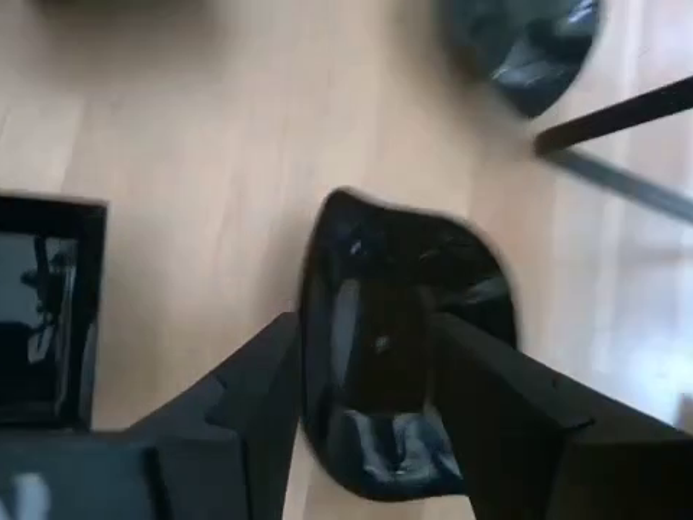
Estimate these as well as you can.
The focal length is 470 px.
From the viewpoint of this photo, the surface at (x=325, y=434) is 5 inches away.
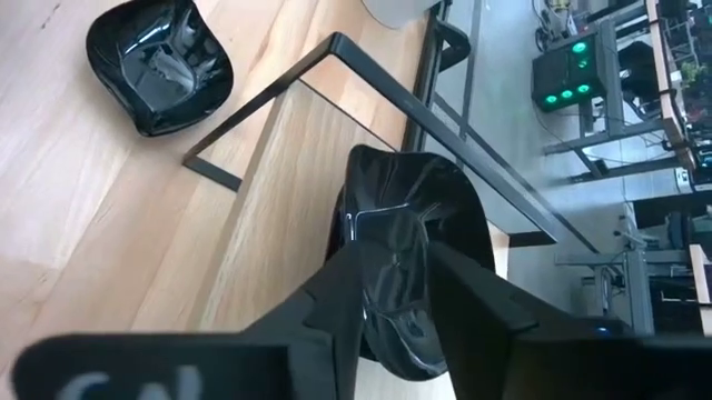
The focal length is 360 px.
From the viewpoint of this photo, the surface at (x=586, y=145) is 115 inches away.
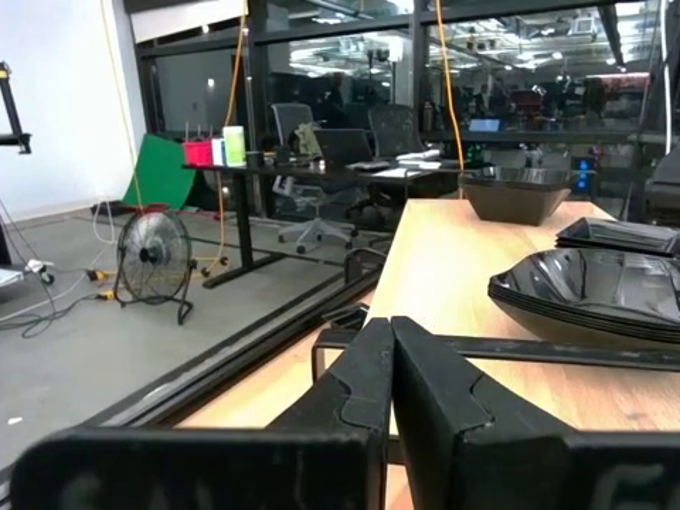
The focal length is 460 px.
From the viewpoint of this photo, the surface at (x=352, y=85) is 157 inches away.
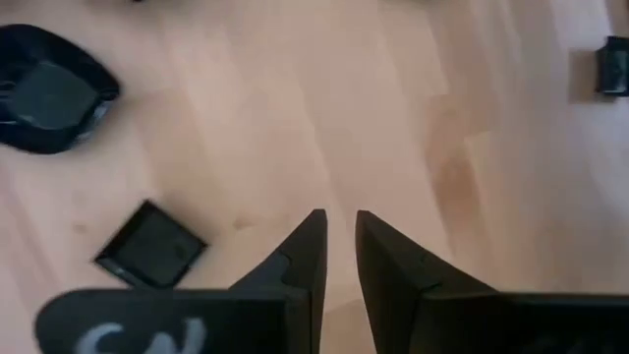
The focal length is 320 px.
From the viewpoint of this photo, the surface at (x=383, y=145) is 12 inches away.
